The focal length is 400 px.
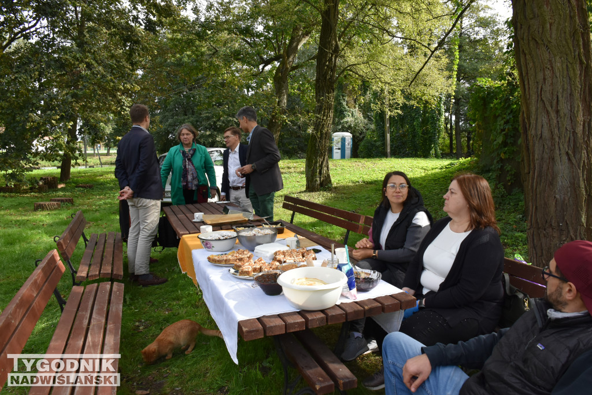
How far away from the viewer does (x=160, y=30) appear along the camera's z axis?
52.4ft

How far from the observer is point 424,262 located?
291cm

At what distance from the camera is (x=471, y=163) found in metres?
11.4

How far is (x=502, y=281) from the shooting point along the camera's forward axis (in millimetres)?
2596

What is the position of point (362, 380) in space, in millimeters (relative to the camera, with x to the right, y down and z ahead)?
(472, 1306, 2848)

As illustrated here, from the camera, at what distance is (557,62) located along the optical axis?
3.51 metres

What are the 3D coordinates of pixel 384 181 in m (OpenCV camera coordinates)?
(0.80, -0.14, 3.62)

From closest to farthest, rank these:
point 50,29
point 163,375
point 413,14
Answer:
point 163,375
point 413,14
point 50,29

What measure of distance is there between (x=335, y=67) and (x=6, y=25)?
9.93 m

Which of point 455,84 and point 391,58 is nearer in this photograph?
point 391,58

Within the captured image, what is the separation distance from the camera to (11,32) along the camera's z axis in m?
12.5

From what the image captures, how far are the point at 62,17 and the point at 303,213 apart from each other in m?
11.1

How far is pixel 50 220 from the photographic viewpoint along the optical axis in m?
9.34

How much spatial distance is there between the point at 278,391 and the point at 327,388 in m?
0.88

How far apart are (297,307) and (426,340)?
908 millimetres

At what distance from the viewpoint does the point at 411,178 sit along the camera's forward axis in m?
13.7

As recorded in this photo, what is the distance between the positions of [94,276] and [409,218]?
308cm

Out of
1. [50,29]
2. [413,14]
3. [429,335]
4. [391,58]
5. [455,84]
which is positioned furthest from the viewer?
[455,84]

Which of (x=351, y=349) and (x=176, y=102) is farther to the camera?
(x=176, y=102)

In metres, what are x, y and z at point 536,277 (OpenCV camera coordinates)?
(1.57, 0.52, 2.60)

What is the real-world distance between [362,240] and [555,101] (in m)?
2.11

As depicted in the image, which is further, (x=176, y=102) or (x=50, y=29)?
(x=176, y=102)

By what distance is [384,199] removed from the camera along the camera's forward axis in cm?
364
